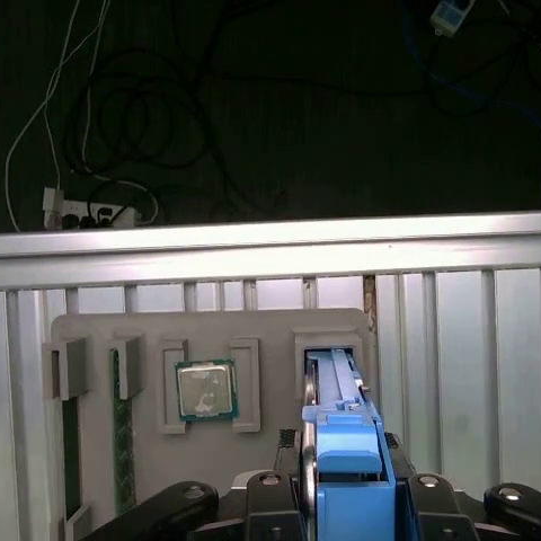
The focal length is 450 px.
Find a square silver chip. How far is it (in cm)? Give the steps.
Pixel: (205, 383)
Opposite edges: (204, 362), (208, 418)
Apparent size = sqrt((208 - 204)^2 + (418 - 362)^2) = 56 px
True size: about 3.5 cm
Depth = focal length * true size / apparent size = 450 * 3.5 / 56 = 28.1 cm
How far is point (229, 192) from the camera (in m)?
1.13
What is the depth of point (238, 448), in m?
0.29
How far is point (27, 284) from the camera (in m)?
0.30
